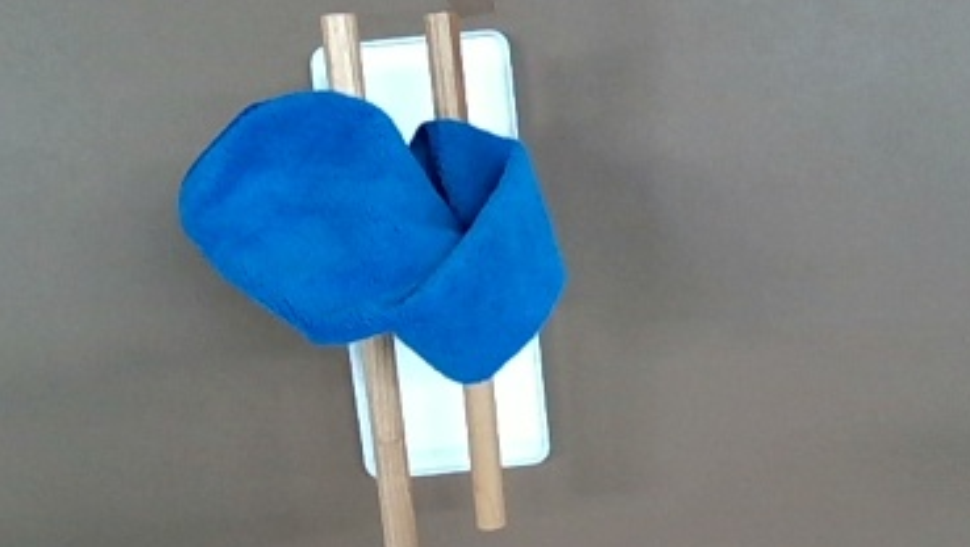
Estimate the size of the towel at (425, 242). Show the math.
Physical size ≈ 16.0 cm
Opposite edges: (184, 178), (562, 279)
Size in the image = √((562 - 184)² + (279 - 178)²) = 391 px
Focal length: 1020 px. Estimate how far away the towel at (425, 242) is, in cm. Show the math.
Depth = focal length × physical size / size in the image = 1020 × 16.0 / 391 = 41.7 cm
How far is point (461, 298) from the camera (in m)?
0.376
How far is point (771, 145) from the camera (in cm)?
56.6
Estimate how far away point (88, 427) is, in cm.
58.0
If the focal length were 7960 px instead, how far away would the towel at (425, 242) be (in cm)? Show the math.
Depth = focal length × physical size / size in the image = 7960 × 16.0 / 391 = 325.7 cm
